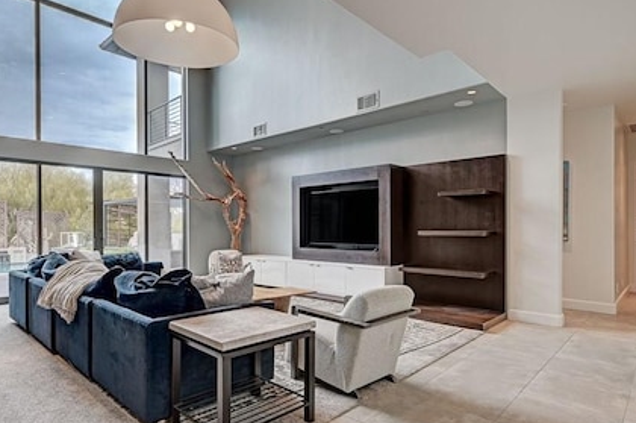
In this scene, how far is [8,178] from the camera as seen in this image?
638 centimetres

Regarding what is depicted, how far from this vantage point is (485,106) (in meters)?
5.73

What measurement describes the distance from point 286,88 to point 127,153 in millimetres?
3219

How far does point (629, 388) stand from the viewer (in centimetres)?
315

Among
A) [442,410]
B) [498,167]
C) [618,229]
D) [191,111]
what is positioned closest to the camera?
[442,410]

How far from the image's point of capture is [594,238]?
5.88 metres

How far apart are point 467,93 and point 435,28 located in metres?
1.86

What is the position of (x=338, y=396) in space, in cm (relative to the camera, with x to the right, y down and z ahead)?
(14, 132, 293)

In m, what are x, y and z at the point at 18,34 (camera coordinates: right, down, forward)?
(-4.90, -2.90, 6.70)

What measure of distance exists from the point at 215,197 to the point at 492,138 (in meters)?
5.36

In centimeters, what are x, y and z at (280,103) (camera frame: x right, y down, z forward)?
(-66, -190, 733)

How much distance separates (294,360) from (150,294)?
4.04 feet

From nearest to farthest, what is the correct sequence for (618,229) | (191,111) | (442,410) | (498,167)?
1. (442,410)
2. (498,167)
3. (618,229)
4. (191,111)

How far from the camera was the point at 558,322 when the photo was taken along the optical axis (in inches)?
196

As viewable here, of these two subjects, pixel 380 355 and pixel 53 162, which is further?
pixel 53 162

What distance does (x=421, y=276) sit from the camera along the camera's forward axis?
6.14 metres

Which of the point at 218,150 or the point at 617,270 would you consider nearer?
the point at 617,270

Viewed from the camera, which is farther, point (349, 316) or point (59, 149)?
point (59, 149)

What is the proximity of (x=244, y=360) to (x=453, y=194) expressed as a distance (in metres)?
3.75

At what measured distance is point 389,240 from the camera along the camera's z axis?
6.03 m

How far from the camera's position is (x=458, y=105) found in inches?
229

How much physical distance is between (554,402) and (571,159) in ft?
14.1

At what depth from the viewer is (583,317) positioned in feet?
18.1
